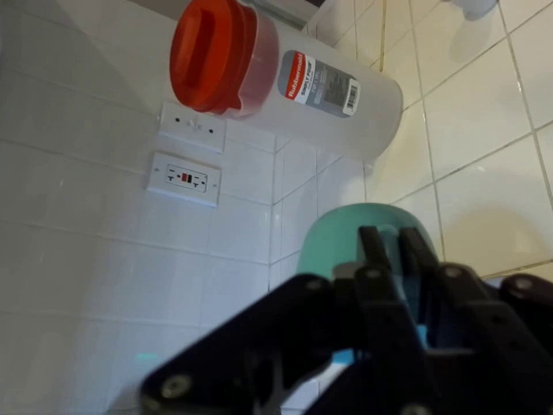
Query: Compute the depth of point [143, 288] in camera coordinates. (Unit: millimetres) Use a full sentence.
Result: Seen from the camera, point [143, 288] lies at a depth of 607 mm.
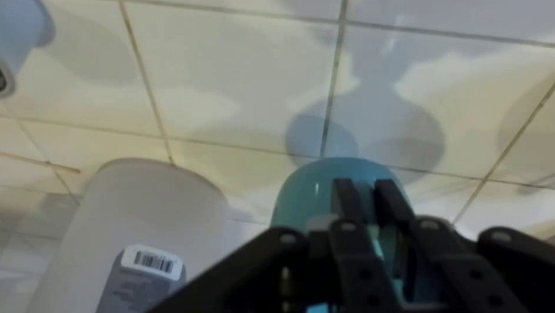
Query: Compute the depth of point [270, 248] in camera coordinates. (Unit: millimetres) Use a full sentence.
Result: Seen from the camera, point [270, 248] lies at a depth of 115 mm.
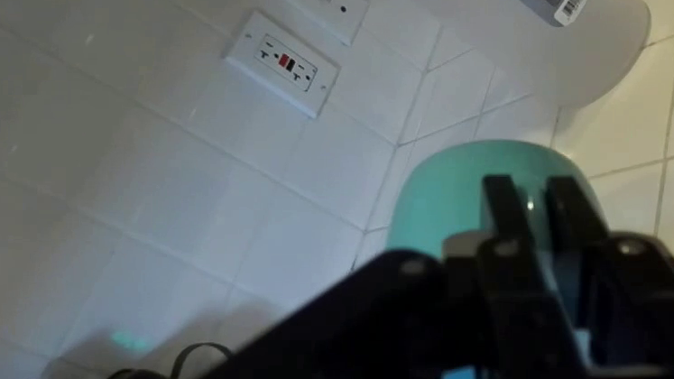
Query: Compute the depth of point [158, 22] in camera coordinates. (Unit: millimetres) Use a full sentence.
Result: Seen from the camera, point [158, 22] lies at a depth of 635 mm.
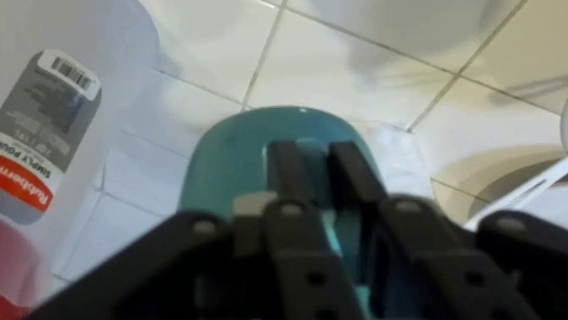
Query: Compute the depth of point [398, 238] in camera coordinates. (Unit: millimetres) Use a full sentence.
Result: Seen from the camera, point [398, 238] lies at a depth of 123 mm.
